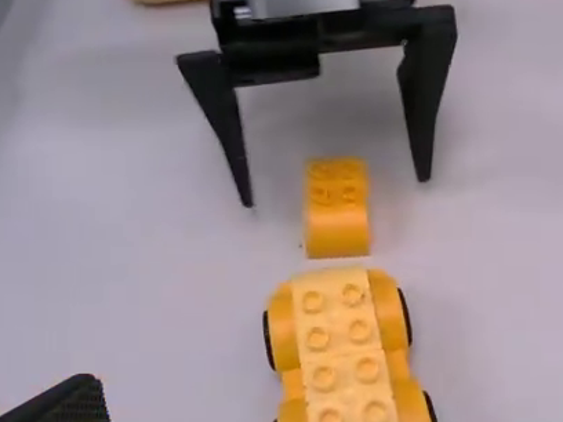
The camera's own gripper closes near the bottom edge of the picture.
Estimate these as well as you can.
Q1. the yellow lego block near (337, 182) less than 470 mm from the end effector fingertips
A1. yep

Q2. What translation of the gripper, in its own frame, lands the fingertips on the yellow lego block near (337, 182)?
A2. left 14 mm; down 39 mm; forward 185 mm

